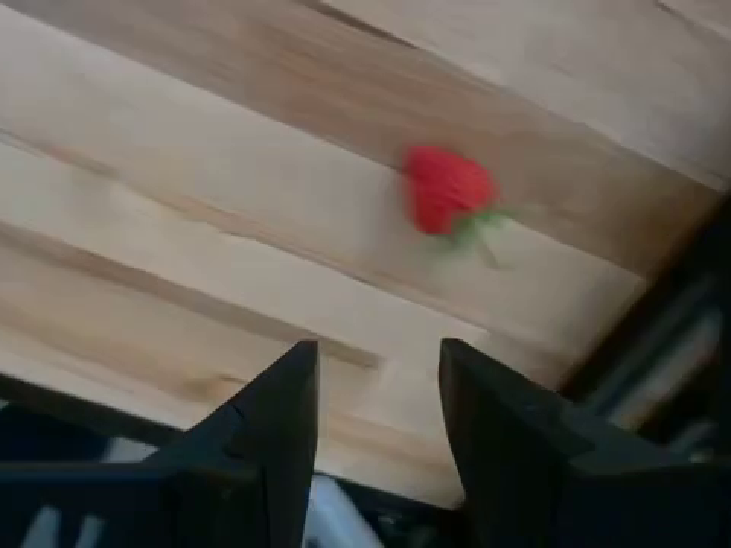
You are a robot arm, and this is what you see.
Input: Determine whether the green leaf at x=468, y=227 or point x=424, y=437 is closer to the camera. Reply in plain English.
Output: Closer: the green leaf at x=468, y=227
